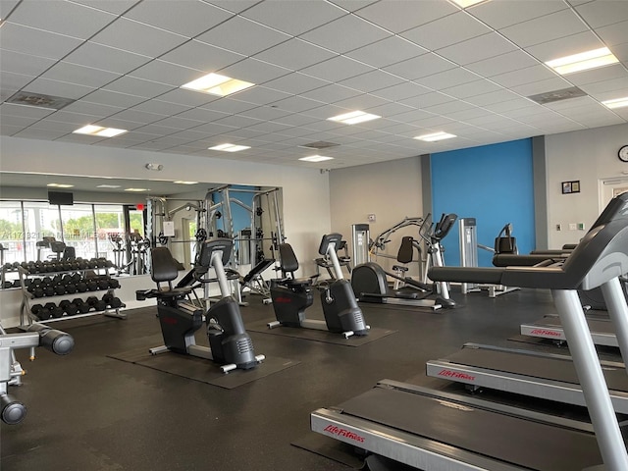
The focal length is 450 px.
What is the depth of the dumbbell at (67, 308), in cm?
634.8
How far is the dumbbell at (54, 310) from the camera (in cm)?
625.0
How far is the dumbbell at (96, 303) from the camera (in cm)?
659.4
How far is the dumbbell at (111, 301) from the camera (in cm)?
678.1
